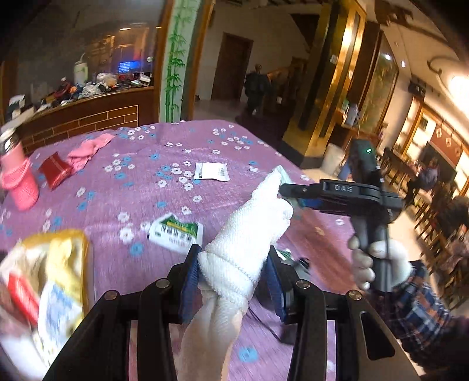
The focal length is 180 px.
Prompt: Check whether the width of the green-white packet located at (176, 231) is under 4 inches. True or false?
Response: True

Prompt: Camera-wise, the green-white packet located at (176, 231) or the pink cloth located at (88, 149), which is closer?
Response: The green-white packet

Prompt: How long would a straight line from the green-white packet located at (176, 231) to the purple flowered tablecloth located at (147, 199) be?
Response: ~10.6 centimetres

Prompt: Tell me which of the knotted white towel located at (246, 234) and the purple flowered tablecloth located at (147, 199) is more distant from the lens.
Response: The purple flowered tablecloth

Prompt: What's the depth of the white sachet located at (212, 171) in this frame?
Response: ~40.7 centimetres

